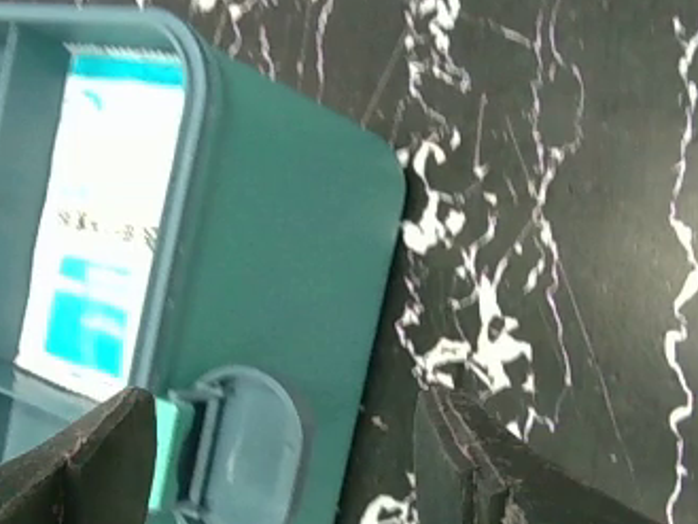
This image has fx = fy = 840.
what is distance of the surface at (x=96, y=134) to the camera about 9.6 inches
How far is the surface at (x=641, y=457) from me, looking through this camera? about 10.4 inches
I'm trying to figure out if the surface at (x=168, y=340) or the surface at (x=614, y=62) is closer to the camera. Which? the surface at (x=168, y=340)
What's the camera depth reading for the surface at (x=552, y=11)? about 11.6 inches
